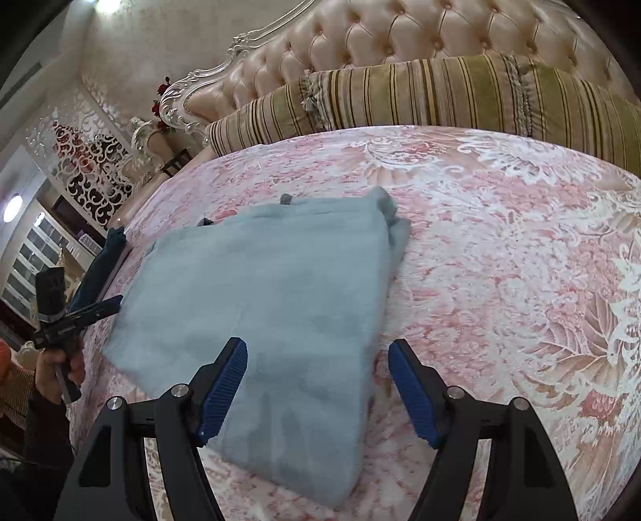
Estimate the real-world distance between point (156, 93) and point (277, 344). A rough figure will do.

2.05 m

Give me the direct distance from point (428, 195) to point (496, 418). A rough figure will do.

0.19 m

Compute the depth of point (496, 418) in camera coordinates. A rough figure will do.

0.06 m

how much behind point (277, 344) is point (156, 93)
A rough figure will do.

0.98 m

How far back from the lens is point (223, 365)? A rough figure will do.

0.09 m

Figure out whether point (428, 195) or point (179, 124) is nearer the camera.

Point (428, 195)

